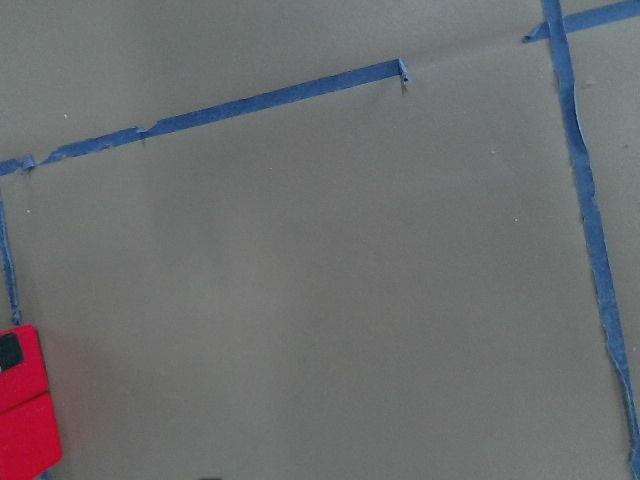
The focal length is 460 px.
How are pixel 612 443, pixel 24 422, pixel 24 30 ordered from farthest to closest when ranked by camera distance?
1. pixel 24 30
2. pixel 24 422
3. pixel 612 443

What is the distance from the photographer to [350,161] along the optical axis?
11.64 inches

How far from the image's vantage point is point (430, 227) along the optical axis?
11.31 inches

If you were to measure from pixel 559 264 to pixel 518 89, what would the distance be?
0.107 m

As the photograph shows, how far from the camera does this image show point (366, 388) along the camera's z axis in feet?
0.975

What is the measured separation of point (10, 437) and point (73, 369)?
0.055 m

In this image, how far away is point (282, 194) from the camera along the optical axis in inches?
11.99

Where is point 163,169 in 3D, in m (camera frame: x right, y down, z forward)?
(-0.109, -0.048, 0.320)

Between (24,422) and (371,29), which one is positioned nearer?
(371,29)

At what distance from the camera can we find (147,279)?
12.78 inches

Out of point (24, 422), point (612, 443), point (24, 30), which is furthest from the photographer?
point (24, 30)

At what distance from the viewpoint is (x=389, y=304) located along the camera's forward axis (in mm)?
293

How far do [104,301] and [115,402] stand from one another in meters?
0.073

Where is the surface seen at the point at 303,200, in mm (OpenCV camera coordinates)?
(-12, -25, 302)

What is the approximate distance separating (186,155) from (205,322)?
11.5cm

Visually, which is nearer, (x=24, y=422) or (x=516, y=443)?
(x=516, y=443)

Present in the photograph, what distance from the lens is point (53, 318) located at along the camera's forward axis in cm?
33.9

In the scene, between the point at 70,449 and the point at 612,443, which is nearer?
the point at 612,443

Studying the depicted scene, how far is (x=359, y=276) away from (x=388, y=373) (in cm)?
6.4

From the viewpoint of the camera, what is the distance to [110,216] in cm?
32.9

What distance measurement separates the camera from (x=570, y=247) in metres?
0.273

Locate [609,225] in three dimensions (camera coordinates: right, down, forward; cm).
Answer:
(16.8, -0.8, 26.8)

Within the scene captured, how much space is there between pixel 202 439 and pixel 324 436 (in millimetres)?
86
